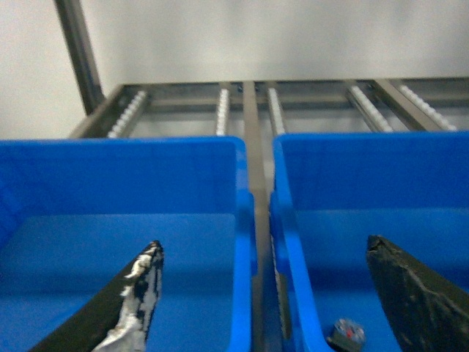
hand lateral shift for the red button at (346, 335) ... 117 mm right
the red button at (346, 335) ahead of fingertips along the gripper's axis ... 138 mm
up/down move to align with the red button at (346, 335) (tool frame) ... 267 mm down
